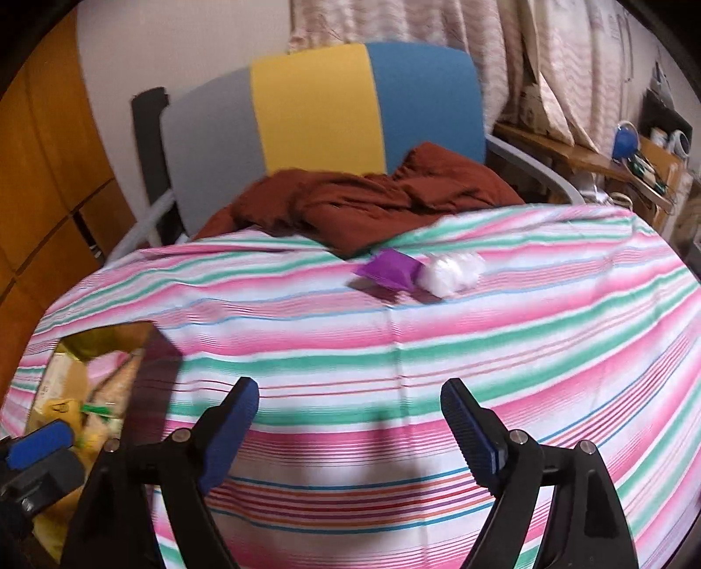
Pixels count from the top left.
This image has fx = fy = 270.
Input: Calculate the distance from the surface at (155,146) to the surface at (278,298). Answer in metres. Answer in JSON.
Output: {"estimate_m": 1.022}
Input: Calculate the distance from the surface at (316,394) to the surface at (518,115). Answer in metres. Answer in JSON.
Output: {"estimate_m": 1.338}
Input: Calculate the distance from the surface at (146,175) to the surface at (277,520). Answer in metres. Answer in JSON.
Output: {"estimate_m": 1.216}
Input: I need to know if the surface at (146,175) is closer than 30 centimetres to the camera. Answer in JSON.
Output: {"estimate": false}
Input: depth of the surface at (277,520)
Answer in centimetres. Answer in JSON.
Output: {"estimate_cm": 12.9}
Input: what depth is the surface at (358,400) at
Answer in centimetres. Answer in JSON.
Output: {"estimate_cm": 18.7}
